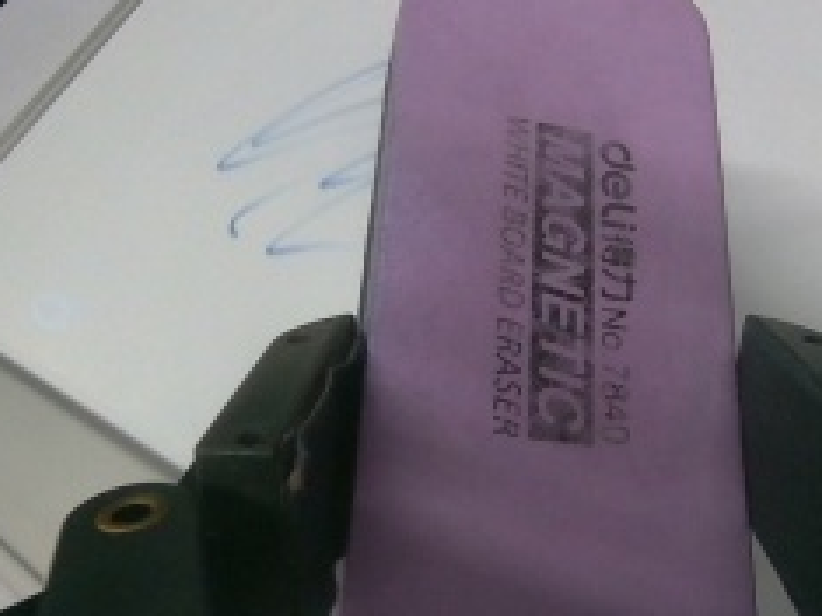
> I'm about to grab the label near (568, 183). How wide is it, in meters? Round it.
Around 0.02 meters across.
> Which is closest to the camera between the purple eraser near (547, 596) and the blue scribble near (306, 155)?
The purple eraser is in front.
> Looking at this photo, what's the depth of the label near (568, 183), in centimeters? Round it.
10 centimeters.
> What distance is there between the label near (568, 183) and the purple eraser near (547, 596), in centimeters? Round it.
5 centimeters or so.
